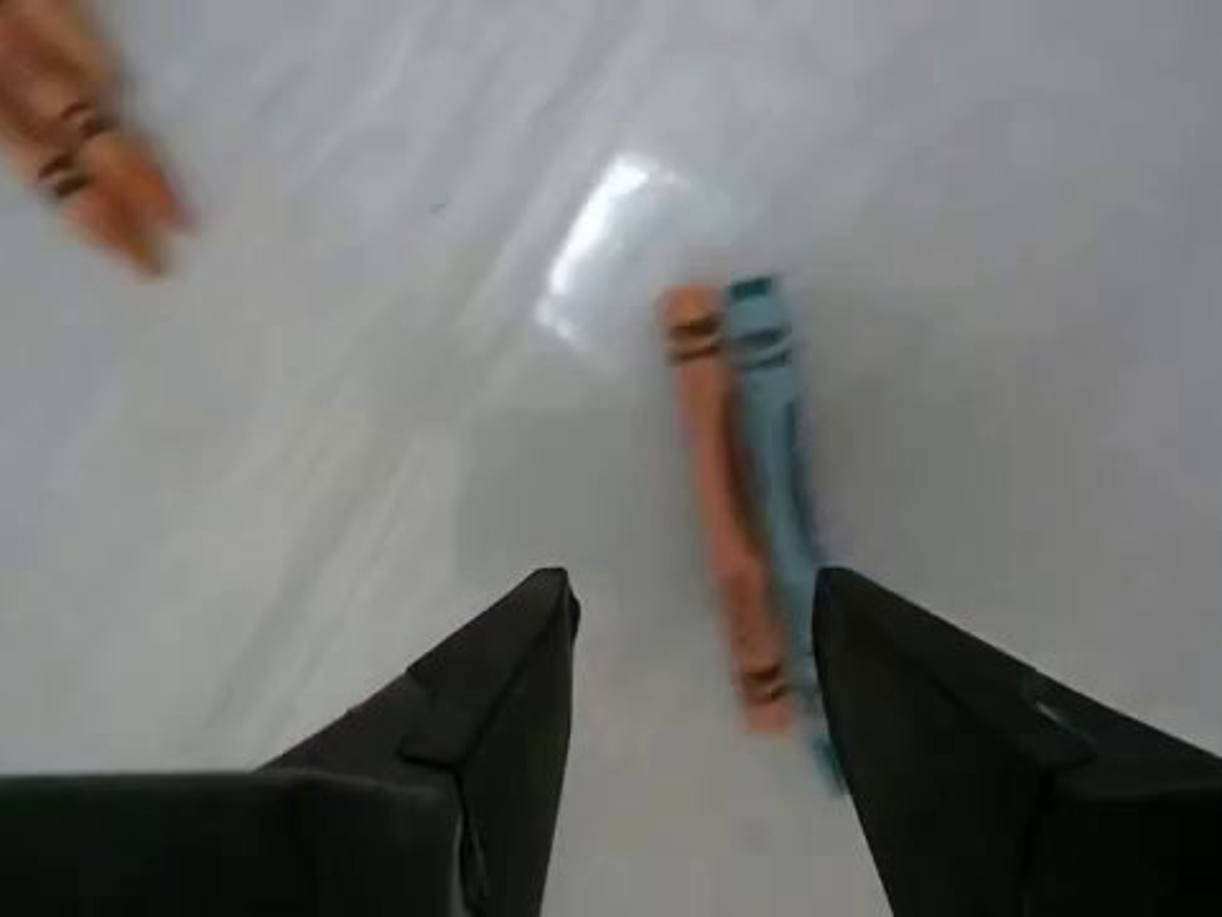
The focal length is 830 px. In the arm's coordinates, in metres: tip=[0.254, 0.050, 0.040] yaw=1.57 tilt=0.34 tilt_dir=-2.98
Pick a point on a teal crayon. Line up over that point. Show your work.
Teal crayon: pixel (772, 457)
Going straight down, the gripper lands at: (687, 577)
Gap right in the picture ≈ 0.014 m
Gap up in the picture ≈ 0.020 m
Picture right, in the arm's axes = (cos(yaw), sin(yaw)) = (cos(1.57), sin(1.57)) = (0.001, 1.000)
Picture up, in the arm's axes = (-sin(yaw), cos(yaw)) = (-1.000, 0.001)
Move = gap right × picture right + gap up × picture up = 0.014 × (0.001, 1.000) + 0.020 × (-1.000, 0.001) = (-0.020, 0.014) m
Goal = tip + move = (0.254, 0.050) + (-0.020, 0.014) = (0.234, 0.064) m
Length of the move = √((-0.020)² + 0.014²) = 0.024 m
Lined up before the move (within 0.02 m)? 0.024 ≥ 0.02, so no
